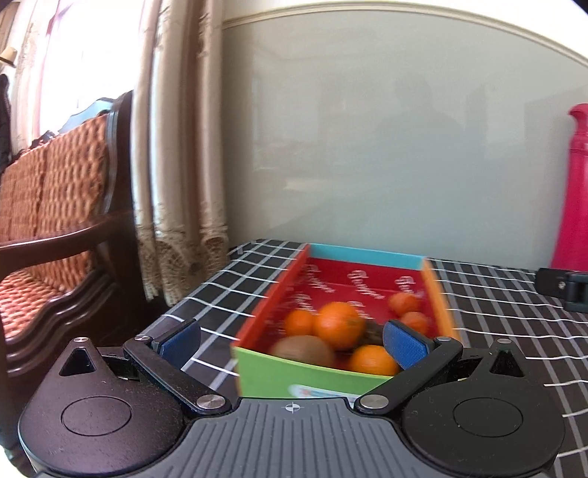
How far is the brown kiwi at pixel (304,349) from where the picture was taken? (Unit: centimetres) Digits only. 19.0
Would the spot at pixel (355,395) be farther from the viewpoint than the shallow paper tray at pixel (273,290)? No.
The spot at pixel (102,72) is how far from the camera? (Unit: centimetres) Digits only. 80.4
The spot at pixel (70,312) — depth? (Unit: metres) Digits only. 0.469
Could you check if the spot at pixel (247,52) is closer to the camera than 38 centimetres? No.
